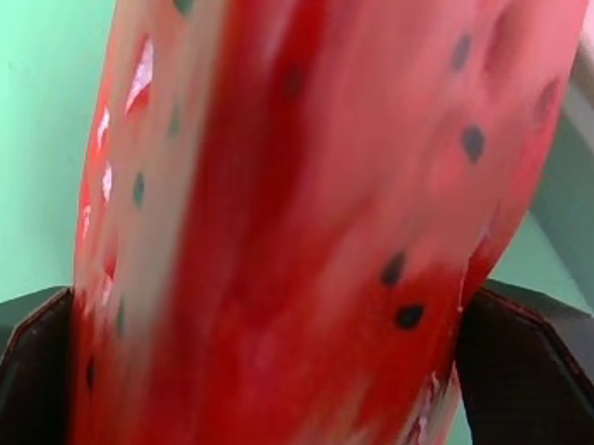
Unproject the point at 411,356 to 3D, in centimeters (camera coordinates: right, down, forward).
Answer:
(1.2, 1.5, 7.6)

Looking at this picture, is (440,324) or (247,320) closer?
(247,320)

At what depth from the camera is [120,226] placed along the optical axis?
0.222ft

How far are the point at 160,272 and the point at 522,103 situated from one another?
0.042 metres

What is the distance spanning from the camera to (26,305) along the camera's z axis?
78 mm

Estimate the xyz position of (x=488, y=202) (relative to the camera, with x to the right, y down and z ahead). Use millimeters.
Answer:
(20, -2, 75)

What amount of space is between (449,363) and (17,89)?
0.093m

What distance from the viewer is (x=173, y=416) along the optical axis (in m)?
0.059

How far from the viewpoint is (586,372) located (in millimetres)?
72

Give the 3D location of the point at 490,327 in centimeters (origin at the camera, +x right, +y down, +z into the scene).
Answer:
(2.3, 1.3, 8.6)

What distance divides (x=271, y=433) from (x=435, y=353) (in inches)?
1.11

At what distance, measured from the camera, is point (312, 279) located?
2.41 inches

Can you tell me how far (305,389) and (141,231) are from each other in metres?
0.021

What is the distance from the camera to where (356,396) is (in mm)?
70

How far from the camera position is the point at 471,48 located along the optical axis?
6.7cm

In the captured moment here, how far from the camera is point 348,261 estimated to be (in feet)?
0.208

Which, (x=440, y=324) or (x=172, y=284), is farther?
(x=440, y=324)

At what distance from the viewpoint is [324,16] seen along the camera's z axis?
58 millimetres

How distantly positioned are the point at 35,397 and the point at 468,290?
5.4 cm

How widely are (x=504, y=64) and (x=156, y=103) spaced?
3.5 centimetres
